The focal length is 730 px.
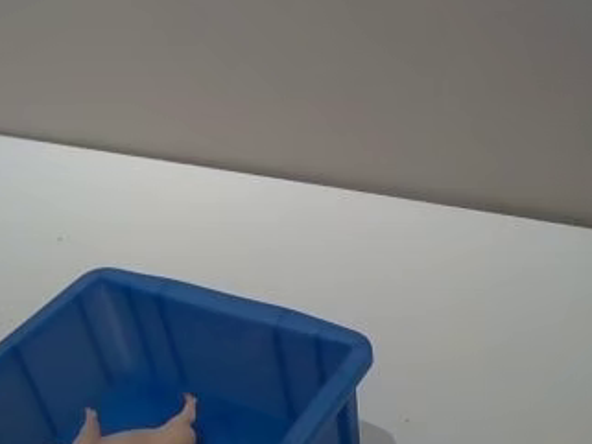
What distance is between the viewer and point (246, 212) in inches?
23.32

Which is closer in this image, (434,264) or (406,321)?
(406,321)

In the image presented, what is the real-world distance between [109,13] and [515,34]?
1.138 feet

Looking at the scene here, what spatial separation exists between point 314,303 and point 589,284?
0.176m

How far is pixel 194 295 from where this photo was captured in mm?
380

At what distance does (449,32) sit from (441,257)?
0.496 ft

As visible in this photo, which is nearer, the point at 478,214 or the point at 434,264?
the point at 434,264

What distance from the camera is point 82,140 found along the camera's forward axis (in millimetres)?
747

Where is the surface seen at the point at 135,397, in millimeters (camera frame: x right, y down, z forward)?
(-94, 102, 416)

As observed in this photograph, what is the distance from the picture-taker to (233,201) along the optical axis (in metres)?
0.610

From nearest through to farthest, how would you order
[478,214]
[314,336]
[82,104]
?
[314,336]
[478,214]
[82,104]

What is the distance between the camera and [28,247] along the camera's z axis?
1.938ft

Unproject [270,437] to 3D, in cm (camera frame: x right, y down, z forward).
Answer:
(-1.4, 11.5, 37.6)

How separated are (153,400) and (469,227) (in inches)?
10.18

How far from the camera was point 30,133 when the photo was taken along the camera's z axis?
30.86 inches

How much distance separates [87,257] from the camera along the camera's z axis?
0.567 metres

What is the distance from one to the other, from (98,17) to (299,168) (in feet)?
0.721

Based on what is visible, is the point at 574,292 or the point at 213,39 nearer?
the point at 574,292

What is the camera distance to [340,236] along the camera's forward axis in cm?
54.2

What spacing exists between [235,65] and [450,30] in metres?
0.186

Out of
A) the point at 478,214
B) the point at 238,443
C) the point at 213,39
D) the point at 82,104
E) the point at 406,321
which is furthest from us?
the point at 82,104

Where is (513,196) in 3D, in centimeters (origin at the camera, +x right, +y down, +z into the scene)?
(16.0, -1.8, 53.9)

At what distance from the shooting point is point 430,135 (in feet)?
1.801
